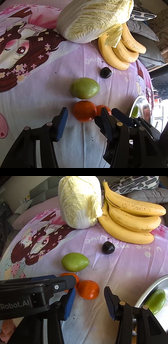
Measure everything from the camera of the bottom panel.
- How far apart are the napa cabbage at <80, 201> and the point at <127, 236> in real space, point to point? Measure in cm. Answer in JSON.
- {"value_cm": 13.5}
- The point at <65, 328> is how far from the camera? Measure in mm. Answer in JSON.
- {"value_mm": 105}
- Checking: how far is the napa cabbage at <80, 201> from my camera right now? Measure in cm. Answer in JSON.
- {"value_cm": 13.2}
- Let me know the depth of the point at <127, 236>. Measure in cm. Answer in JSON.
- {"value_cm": 16.7}
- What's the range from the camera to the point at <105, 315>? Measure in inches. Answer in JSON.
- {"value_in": 4.2}
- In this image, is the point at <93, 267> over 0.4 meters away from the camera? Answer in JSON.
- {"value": false}
